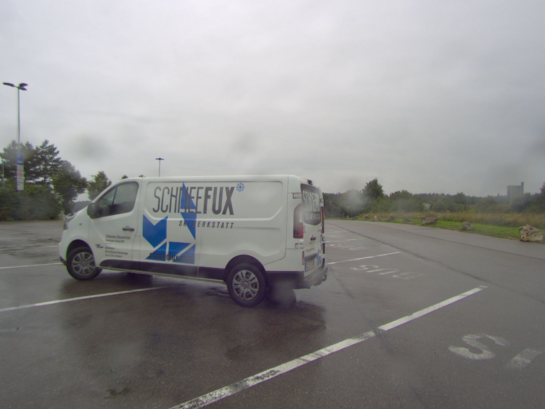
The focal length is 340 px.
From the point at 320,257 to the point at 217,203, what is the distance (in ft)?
5.78

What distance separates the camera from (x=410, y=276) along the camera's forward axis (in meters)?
7.68

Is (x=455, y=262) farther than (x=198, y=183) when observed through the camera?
Yes

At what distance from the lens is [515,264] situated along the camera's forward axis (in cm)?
938

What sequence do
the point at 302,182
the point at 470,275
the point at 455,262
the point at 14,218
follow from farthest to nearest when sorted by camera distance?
the point at 14,218
the point at 455,262
the point at 470,275
the point at 302,182

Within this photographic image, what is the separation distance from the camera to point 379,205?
71.6m

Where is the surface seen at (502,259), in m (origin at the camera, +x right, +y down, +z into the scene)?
(6.56, 1.51, 10.07)

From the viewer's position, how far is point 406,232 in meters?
18.5

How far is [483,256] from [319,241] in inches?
308

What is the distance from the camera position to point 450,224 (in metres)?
23.3

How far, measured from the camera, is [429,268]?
8574 millimetres

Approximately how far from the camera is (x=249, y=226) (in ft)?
16.4

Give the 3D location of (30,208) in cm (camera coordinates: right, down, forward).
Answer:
(-2080, 34, 2771)

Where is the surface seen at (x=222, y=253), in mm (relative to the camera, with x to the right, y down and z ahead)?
(-768, 724, 5136)

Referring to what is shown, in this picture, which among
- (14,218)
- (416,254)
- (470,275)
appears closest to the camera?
(470,275)

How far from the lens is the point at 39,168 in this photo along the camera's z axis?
162 feet

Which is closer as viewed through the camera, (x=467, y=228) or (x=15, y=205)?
(x=467, y=228)

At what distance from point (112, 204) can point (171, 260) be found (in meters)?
1.72

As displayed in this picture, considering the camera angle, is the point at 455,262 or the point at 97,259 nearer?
the point at 97,259

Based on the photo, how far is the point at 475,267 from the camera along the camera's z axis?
347 inches

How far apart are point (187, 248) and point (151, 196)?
1.14 meters

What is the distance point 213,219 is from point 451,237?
1446 centimetres

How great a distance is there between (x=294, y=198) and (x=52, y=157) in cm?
5990
